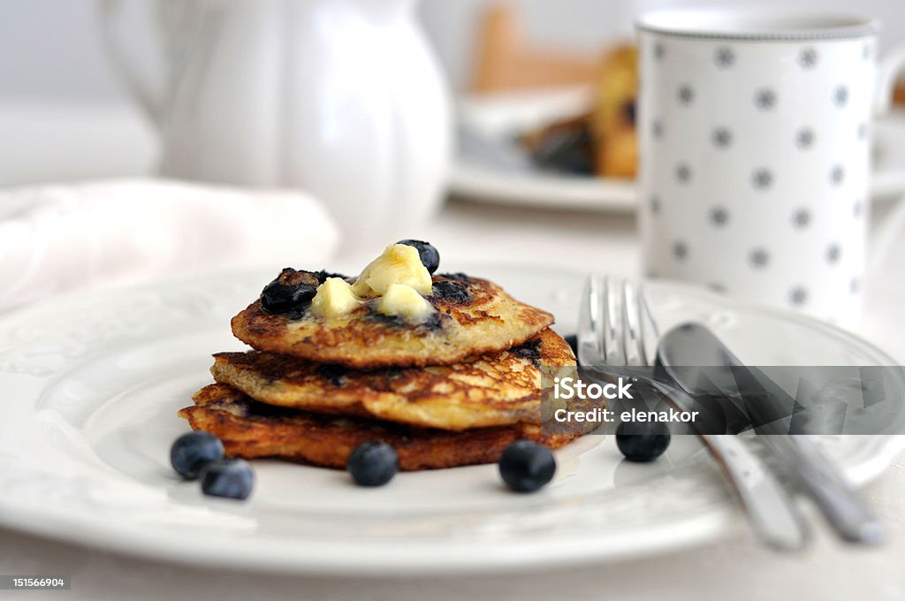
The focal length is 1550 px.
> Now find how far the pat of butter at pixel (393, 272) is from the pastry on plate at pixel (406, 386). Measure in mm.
about 38 mm
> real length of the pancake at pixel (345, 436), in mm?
about 94 mm
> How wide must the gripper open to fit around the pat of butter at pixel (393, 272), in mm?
about 19 mm
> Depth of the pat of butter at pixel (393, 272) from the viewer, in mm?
about 397 mm
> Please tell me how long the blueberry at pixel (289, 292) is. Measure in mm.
about 16 mm
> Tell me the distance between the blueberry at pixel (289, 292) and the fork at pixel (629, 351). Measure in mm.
about 107 mm
